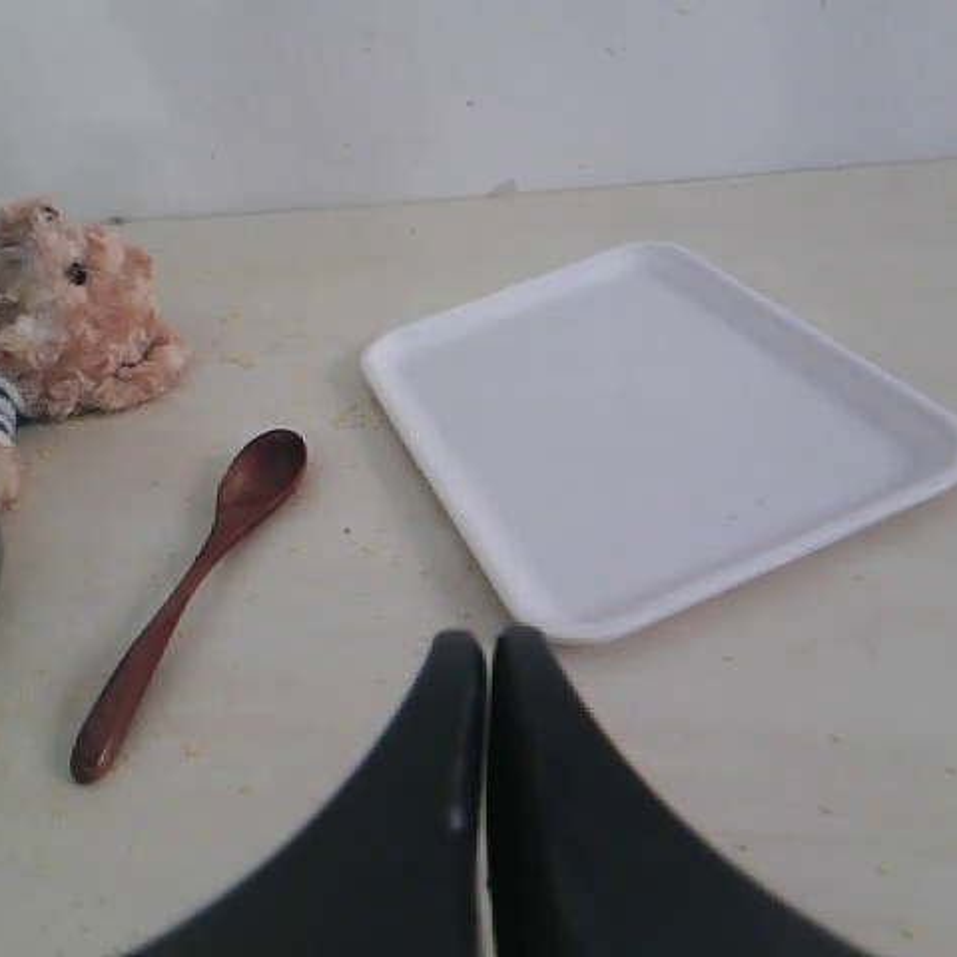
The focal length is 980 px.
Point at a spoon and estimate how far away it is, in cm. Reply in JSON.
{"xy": [266, 469], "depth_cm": 45.6}
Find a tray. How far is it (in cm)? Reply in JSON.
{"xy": [633, 437], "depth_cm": 44.3}
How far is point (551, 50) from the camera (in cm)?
62.4
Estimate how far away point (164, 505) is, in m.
0.469
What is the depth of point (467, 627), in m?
0.370
